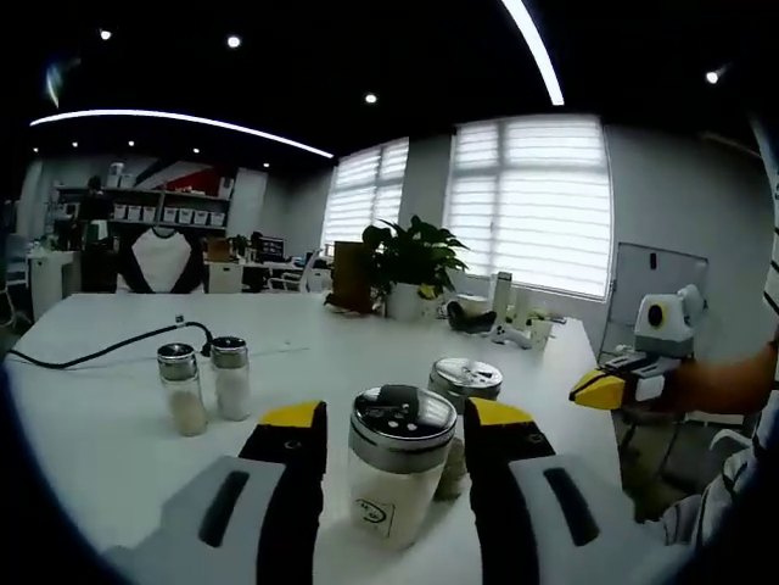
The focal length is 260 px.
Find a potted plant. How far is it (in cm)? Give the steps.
Position in the image: (412, 258)
Edge pixels: (370, 276), (458, 259)
Apparent size = sqrt((458 - 370)^2 + (276 - 259)^2) = 90 px
Real size ≈ 30.4 cm
Depth = focal length * real size / apparent size = 260 * 30.4 / 90 = 87.8 cm
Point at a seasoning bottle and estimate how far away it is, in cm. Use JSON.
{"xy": [228, 350], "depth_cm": 21.3}
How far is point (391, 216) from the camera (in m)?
3.20
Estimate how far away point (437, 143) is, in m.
2.66
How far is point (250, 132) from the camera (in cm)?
255.2
